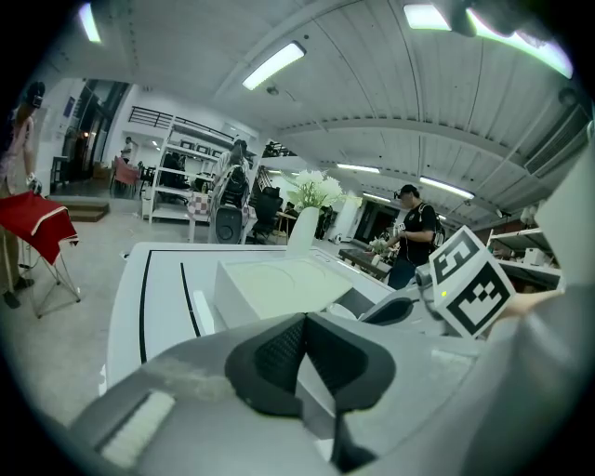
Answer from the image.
I want to know how far the spot at pixel (245, 211) is from the camera.
1.59 meters
I want to know how far the spot at pixel (285, 136) is from the camera.
3.12 meters
What depth does the camera see the spot at pixel (230, 146) at?
2.42 meters
